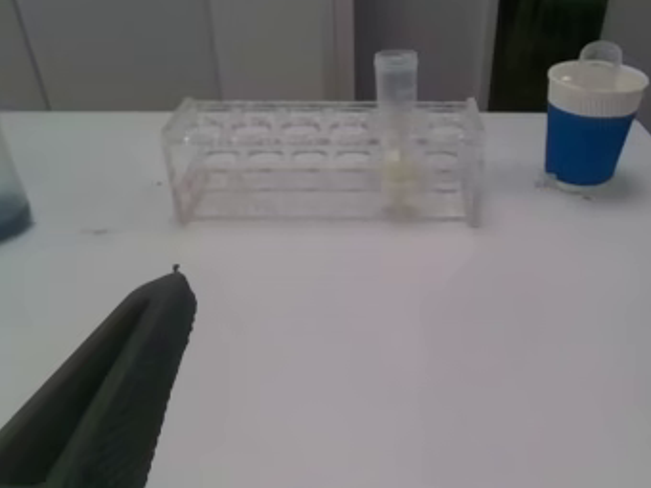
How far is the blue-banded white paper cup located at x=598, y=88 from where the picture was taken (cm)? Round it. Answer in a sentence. Relative to the camera, the blue-banded white paper cup located at x=598, y=88 sits at a depth of 48 centimetres.
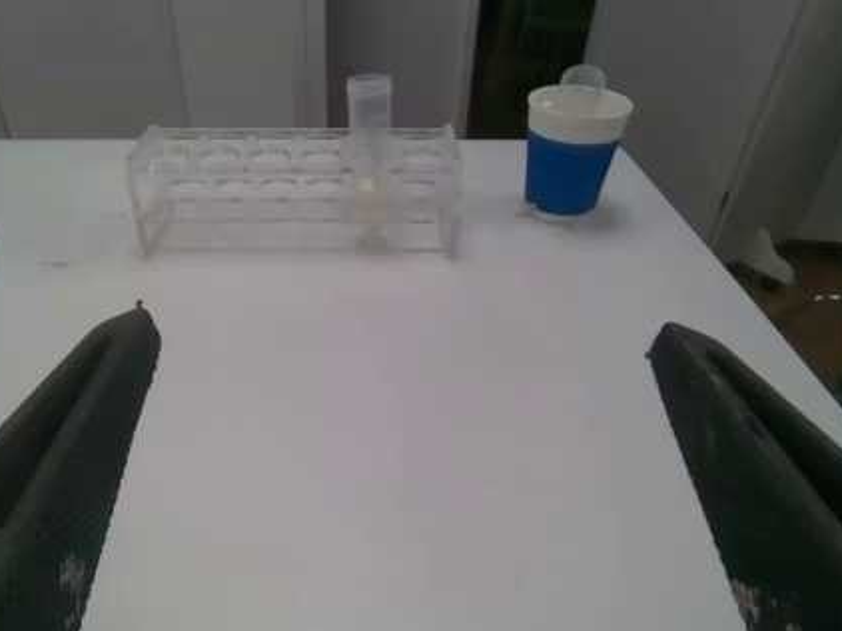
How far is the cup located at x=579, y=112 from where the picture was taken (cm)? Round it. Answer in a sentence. Relative to the camera, the cup located at x=579, y=112 sits at a depth of 49 centimetres.
